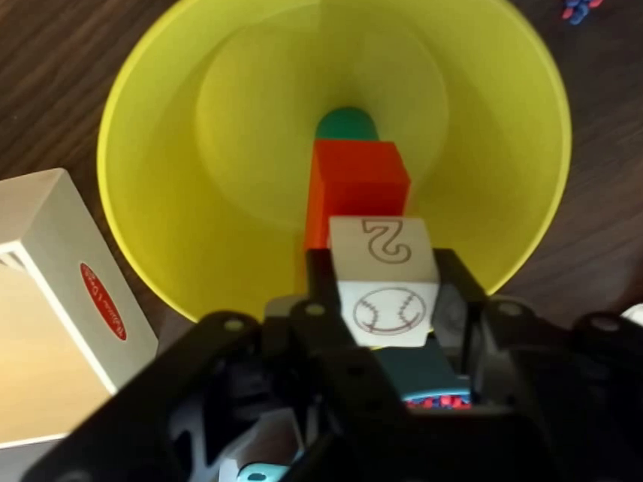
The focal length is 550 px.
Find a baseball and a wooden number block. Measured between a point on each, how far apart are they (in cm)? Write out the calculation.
Baseball: at (389, 308), depth ≈ 15.7 cm
Wooden number block: at (385, 269), depth ≈ 15.5 cm
Offset across the image ≈ 1.1 cm
Depth offset = 15.7 - 15.5 = 0.2 cm
Total distance = √(offset across the image² + depth offset²) = √(1.1² + 0.2²) = 1.1 cm
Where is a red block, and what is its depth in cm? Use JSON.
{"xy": [359, 185], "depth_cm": 17.5}
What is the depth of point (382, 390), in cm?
9.2
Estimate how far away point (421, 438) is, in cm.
7.8
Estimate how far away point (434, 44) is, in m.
0.228
